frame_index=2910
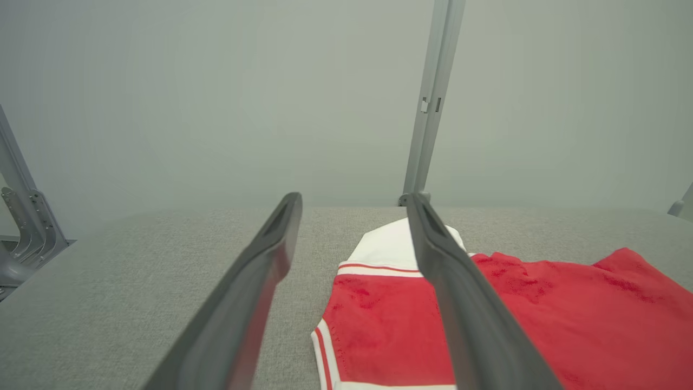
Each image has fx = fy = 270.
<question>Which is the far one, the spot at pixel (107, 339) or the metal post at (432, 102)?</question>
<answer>It's the metal post at (432, 102).</answer>
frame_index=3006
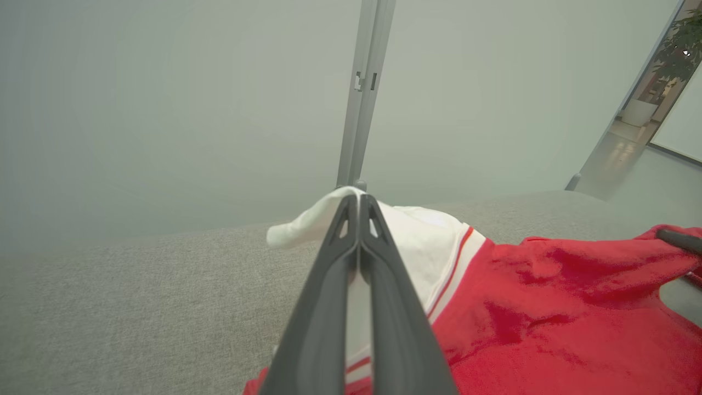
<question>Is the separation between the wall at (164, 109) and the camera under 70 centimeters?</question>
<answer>yes</answer>
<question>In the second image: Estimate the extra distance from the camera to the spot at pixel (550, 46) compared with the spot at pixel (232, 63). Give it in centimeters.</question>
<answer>Just about 23.3 centimeters.</answer>
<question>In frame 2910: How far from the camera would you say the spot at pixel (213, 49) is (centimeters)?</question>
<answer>That's 54.7 centimeters.</answer>
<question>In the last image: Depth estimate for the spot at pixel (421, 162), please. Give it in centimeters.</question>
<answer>Maybe 72.4 centimeters.</answer>
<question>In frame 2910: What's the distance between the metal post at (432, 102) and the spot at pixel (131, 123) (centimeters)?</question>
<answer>I'd say 71.6 centimeters.</answer>
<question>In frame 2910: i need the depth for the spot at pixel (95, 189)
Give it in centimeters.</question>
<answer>Looks like 65.7 centimeters.</answer>
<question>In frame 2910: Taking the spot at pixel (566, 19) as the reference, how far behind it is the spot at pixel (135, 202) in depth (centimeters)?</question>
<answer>Something like 9.8 centimeters.</answer>
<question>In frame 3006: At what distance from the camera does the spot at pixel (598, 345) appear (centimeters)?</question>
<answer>The camera is 21.2 centimeters from the spot at pixel (598, 345).</answer>
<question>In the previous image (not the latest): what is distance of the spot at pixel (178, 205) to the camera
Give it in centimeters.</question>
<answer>Close to 69.7 centimeters.</answer>
